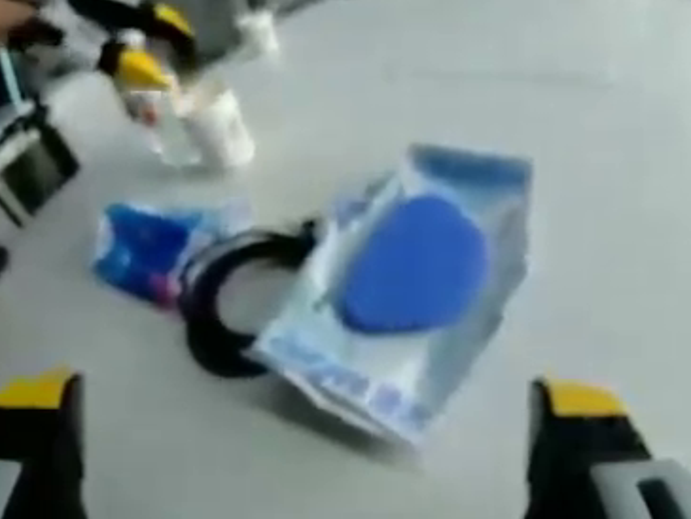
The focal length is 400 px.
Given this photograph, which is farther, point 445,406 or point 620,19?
point 620,19

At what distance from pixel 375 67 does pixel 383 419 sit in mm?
479

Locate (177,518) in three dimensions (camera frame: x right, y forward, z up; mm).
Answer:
(-86, 176, -148)

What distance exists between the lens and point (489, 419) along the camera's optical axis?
0.609ft

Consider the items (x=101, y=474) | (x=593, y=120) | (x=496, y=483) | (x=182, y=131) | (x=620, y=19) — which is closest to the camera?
(x=496, y=483)

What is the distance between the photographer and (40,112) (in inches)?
22.40

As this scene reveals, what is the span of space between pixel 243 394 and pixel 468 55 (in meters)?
0.488

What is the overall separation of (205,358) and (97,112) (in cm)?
193.2

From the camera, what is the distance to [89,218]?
42.8 centimetres

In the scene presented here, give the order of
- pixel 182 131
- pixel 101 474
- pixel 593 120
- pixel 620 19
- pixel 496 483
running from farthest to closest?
pixel 620 19
pixel 182 131
pixel 593 120
pixel 101 474
pixel 496 483

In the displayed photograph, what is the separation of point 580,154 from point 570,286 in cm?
14.2

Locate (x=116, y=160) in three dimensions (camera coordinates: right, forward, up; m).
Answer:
(-0.353, 0.536, 0.147)

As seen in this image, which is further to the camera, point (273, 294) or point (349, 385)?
point (273, 294)

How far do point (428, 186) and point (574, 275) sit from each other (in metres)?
0.124

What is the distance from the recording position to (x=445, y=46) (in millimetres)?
514

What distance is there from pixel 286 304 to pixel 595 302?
18.6cm

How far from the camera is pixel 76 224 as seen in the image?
42.8 cm

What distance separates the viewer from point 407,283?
23.2cm

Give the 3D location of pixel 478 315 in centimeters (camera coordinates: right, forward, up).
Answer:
(7.3, 21.3, -3.2)

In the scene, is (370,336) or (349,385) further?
(370,336)

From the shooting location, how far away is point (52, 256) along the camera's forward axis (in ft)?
1.286

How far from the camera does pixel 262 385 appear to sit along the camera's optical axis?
0.230m

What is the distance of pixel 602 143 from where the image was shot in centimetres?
29.7
